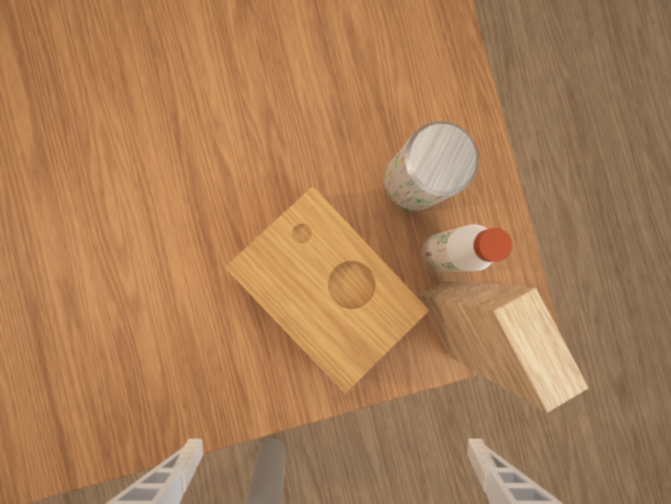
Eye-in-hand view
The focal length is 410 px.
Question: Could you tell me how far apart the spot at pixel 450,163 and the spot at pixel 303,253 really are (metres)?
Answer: 0.169

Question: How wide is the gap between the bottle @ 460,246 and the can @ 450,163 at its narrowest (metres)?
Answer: 0.033

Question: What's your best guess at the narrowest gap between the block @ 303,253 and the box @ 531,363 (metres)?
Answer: 0.013

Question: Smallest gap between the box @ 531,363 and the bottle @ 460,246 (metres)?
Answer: 0.012

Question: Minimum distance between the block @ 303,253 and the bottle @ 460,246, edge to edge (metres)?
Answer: 0.048

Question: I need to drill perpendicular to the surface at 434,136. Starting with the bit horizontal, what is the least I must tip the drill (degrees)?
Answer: 90

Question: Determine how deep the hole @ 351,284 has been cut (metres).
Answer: 0.012

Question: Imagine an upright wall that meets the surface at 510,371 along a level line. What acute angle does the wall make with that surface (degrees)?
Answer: 0

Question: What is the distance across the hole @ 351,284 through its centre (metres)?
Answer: 0.049

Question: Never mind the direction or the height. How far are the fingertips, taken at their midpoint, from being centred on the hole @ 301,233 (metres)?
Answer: 0.105

